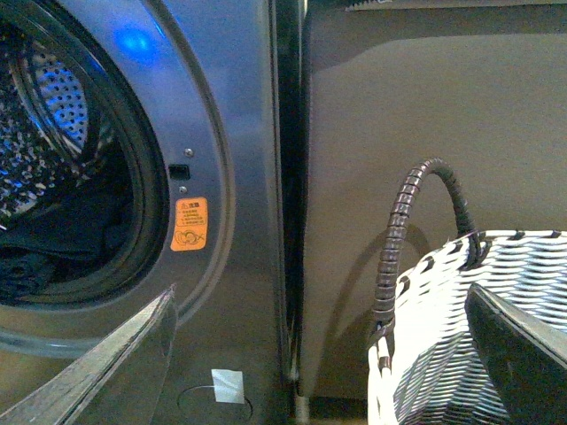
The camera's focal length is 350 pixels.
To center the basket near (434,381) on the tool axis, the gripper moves 6 inches to the right and 11 inches down.
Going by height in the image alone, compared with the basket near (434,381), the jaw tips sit higher.
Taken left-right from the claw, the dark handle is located 2 inches to the right.
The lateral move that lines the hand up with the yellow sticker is 4 inches to the left.
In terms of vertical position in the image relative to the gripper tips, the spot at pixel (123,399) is further down.
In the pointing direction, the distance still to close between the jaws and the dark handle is 3 inches.
